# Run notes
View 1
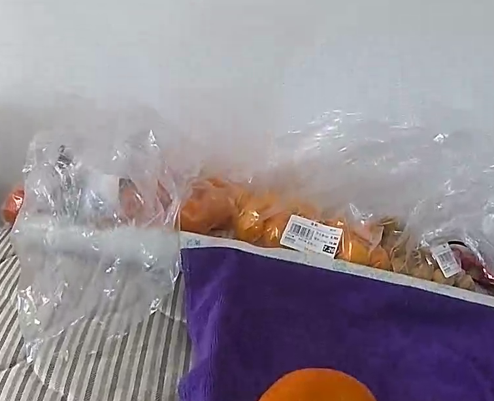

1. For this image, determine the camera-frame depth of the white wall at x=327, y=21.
Approximately 41.3 cm.
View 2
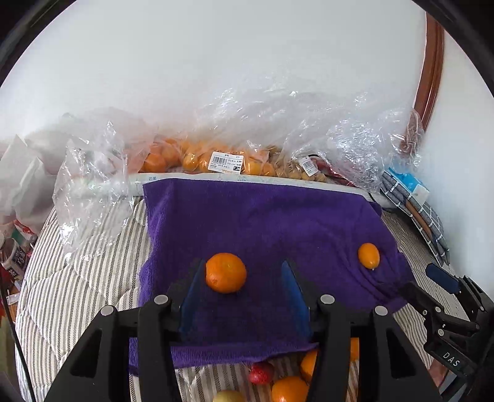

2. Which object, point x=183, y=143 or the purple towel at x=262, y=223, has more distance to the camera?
Looks like point x=183, y=143.
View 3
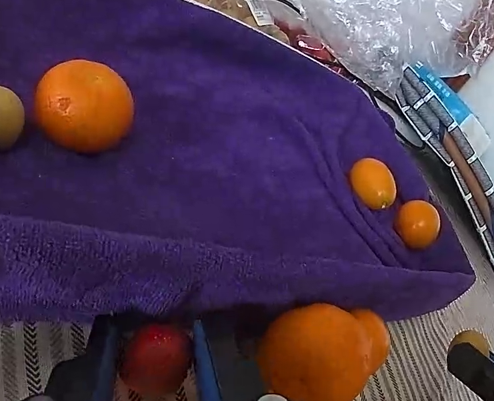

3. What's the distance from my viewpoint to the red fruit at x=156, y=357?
Close to 10.4 cm.
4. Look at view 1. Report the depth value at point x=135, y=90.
I'd say 44.0 cm.
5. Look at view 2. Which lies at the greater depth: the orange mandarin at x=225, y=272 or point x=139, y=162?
Point x=139, y=162 is the farther one.
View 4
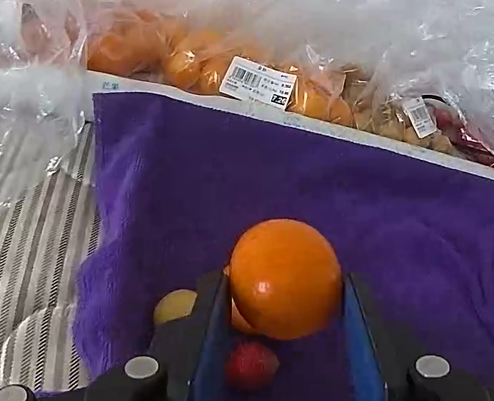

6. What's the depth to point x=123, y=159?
It's roughly 23.4 cm from the lens.
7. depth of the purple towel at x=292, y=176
The purple towel at x=292, y=176 sits about 29.2 cm away.
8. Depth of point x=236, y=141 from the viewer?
Roughly 28.0 cm.
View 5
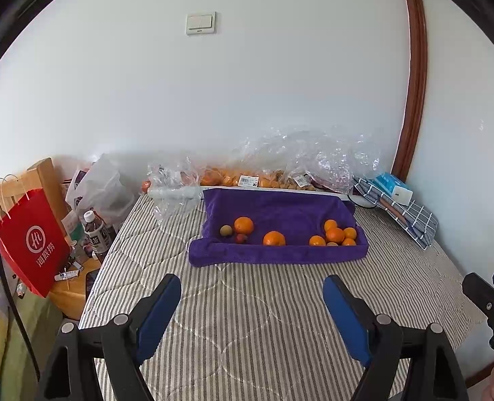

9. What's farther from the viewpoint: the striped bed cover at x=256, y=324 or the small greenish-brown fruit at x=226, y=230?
That would be the small greenish-brown fruit.
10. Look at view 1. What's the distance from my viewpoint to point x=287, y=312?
30.1 cm.
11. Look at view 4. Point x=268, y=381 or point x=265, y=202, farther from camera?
Point x=265, y=202 is the more distant one.
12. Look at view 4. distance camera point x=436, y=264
28.2 cm from the camera.
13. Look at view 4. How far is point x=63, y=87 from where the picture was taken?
About 25.5 cm.
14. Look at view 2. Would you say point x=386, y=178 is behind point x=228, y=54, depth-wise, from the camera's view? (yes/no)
yes
